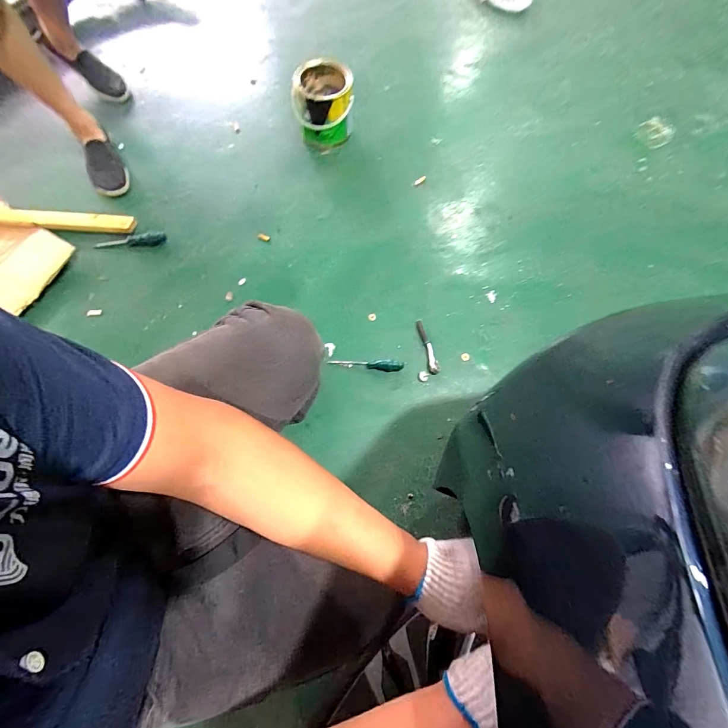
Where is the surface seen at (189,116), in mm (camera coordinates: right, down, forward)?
(-553, -784, 1114)

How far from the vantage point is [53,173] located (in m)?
1.141

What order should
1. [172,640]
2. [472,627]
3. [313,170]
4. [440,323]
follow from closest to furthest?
1. [472,627]
2. [172,640]
3. [440,323]
4. [313,170]

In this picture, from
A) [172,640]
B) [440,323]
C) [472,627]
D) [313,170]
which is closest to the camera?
[472,627]

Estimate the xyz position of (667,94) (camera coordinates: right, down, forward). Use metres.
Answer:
(0.987, -0.877, 1.145)

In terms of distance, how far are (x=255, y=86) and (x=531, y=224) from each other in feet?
3.248

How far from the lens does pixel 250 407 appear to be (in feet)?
1.194

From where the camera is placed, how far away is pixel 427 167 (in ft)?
3.599

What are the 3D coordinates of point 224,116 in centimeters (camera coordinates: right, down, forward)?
(-43.7, -77.9, 110.6)

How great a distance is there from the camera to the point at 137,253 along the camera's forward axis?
94.4 cm

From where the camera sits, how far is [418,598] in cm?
34.9

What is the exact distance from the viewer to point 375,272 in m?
0.961

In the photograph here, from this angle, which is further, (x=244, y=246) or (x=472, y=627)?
(x=244, y=246)

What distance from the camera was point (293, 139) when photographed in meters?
1.041

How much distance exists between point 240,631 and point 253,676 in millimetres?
57

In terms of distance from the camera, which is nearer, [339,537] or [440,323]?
[339,537]

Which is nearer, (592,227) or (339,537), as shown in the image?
(339,537)

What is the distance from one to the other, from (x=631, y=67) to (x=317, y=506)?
1710 millimetres

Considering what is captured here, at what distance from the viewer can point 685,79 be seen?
1161 mm

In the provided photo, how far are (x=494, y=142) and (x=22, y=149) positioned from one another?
1.502m

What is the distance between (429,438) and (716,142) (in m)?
1.313

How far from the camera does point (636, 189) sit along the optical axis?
3.418 ft

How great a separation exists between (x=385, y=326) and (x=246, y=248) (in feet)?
1.470
